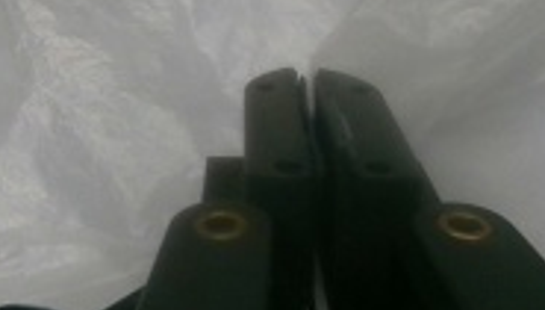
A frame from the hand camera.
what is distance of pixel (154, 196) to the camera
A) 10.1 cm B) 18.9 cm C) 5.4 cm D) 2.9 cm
A
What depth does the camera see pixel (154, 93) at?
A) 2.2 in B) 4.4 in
B
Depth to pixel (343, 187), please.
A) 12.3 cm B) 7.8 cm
B
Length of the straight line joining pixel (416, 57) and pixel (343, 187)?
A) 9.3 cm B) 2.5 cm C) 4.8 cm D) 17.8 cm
C
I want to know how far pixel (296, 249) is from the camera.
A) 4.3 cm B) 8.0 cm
B
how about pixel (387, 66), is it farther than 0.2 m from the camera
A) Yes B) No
B
